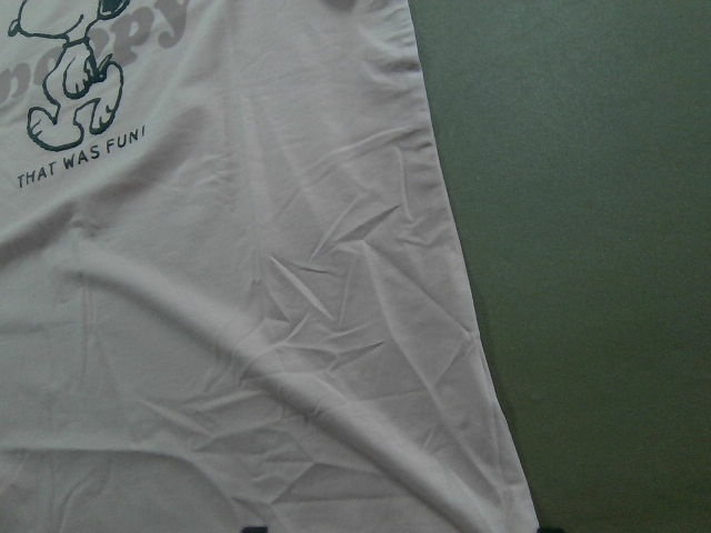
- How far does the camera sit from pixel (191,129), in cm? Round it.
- 33 centimeters
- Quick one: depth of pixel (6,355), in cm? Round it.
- 33 centimeters
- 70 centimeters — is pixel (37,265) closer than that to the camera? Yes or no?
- yes
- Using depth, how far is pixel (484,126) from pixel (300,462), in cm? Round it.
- 20 centimeters
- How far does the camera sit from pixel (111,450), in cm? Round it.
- 30 centimeters
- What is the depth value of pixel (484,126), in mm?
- 276 millimeters
